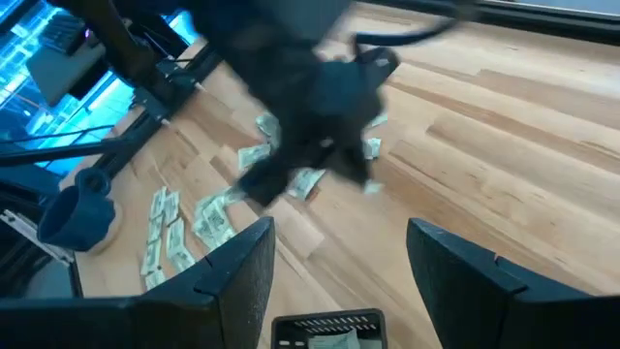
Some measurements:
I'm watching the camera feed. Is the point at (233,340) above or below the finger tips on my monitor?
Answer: below
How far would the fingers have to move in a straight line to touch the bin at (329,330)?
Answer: 9.6 in
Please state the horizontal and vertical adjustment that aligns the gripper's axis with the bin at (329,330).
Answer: right: 0.1 in, down: 7.8 in
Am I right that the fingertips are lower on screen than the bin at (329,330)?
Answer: no
